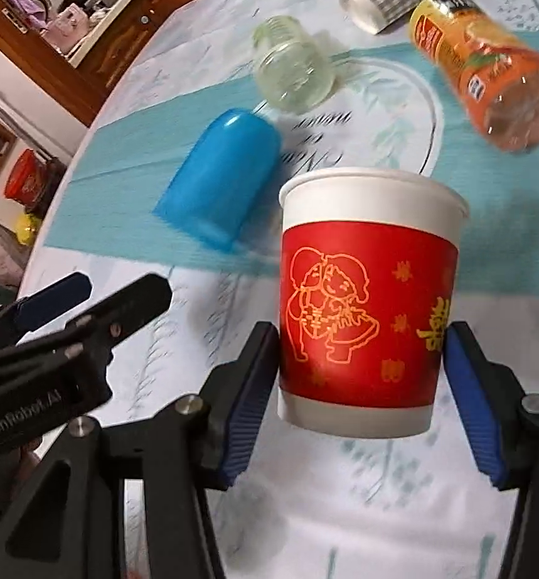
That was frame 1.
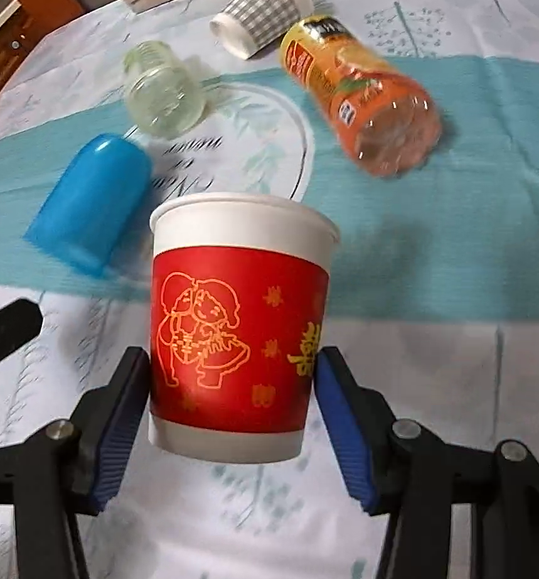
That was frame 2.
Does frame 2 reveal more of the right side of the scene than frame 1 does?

yes

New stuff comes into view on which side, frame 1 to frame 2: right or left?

right

